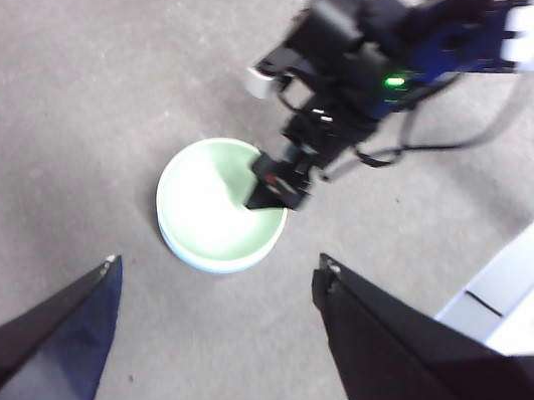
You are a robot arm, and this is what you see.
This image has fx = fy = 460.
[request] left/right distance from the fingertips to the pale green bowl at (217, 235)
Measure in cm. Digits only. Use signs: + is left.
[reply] +0.2
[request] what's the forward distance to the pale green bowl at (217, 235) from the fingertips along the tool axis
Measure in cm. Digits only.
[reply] 35.5
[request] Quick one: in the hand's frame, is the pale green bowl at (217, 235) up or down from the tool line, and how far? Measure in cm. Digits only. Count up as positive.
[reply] -17.5
